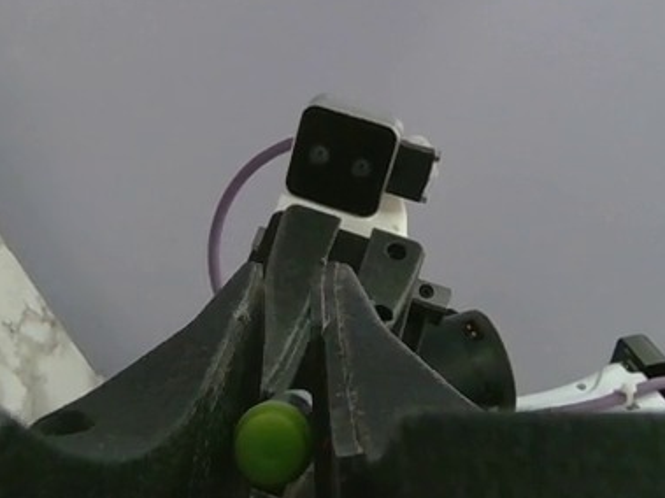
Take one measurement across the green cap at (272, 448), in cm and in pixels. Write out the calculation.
Physical size ~ 1.1 cm
Edge pixels: (272, 400), (272, 488)
Size in pixels = 488 - 400 = 88 px
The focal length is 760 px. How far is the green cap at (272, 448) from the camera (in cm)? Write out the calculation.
Depth = focal length * physical size / size in pixels = 760 * 1.1 / 88 = 9.5 cm
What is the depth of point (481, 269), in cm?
77.3
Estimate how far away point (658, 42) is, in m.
0.73
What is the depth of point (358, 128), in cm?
31.2
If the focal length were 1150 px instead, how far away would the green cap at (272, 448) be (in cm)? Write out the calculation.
Depth = focal length * physical size / size in pixels = 1150 * 1.1 / 88 = 14.4 cm
